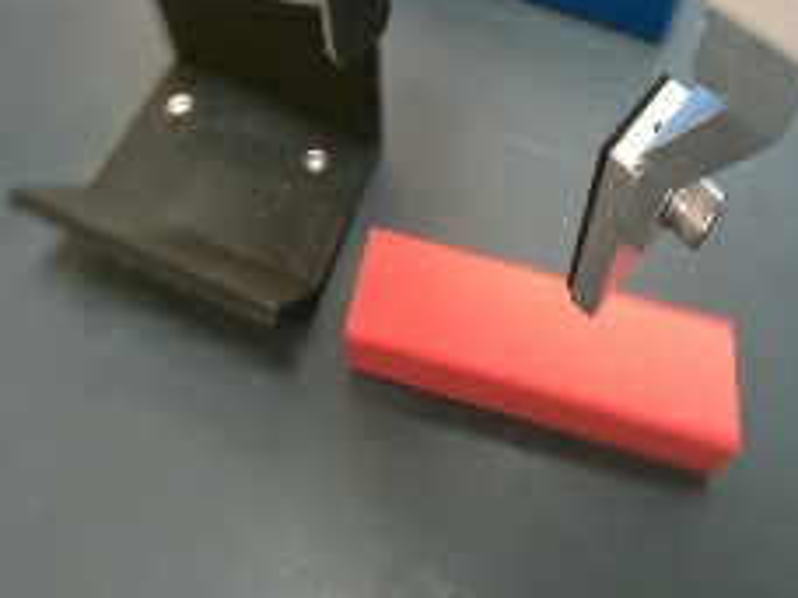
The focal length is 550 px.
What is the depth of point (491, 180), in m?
0.277
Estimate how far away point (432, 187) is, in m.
0.273
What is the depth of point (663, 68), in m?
0.317
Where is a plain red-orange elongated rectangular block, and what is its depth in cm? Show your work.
Position in the image: (652, 379)
Edge pixels: (355, 302), (738, 402)
Span in the image = sqrt((738 - 355)^2 + (402 - 302)^2) = 396 px
True span ≈ 14.9 cm
Depth = focal length * true span / span in the image = 550 * 14.9 / 396 = 20.7 cm
